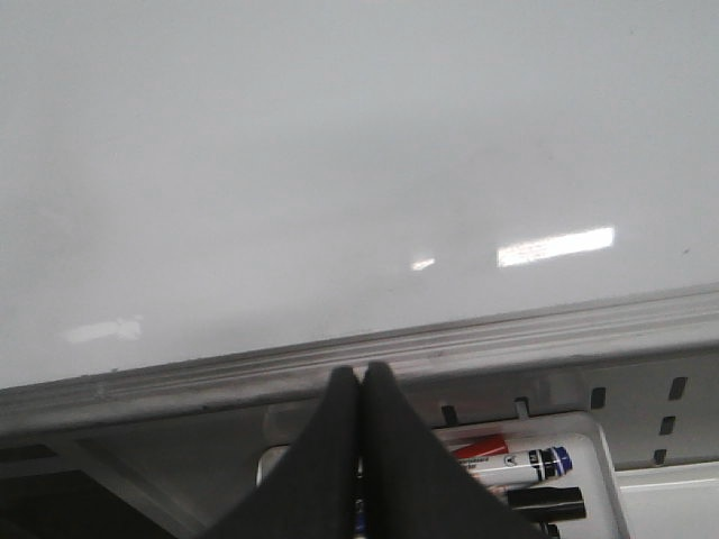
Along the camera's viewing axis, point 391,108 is 7.4 inches out.
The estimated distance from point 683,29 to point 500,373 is 4.7 inches.
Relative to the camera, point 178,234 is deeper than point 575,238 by 1.1 inches.
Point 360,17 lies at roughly 7.3 inches from the camera.
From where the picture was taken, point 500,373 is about 7.4 inches away.
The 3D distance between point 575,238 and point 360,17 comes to 4.0 inches.
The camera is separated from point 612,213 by 6.9 inches.
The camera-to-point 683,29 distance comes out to 6.6 inches.
